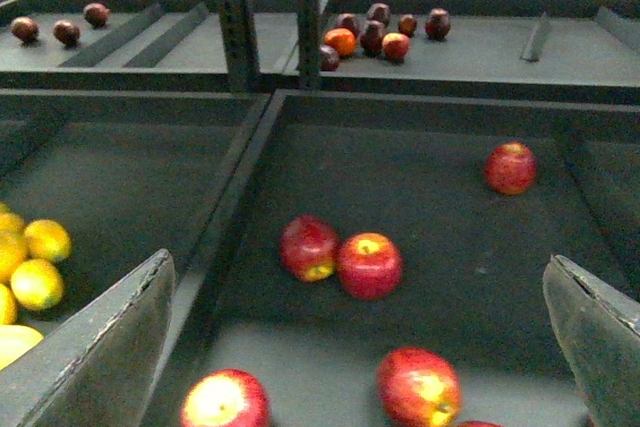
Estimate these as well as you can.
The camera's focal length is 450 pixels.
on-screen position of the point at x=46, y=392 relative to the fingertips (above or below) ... below
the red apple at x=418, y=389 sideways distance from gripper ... 8 cm to the right
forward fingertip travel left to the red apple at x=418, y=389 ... 19 cm
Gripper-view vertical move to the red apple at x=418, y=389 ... down
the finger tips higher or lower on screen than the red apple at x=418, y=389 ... higher
